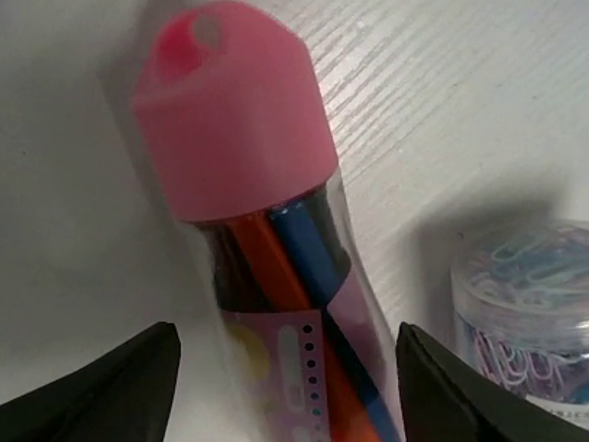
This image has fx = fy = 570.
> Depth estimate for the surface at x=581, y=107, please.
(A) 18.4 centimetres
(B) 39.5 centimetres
A
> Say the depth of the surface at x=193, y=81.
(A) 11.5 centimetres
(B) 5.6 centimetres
A
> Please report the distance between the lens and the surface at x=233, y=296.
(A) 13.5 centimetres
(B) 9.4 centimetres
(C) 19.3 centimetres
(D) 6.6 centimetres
A
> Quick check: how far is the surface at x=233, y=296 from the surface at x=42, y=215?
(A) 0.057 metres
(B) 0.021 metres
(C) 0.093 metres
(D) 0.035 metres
A
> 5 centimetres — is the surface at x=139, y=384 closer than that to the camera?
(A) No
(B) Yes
A
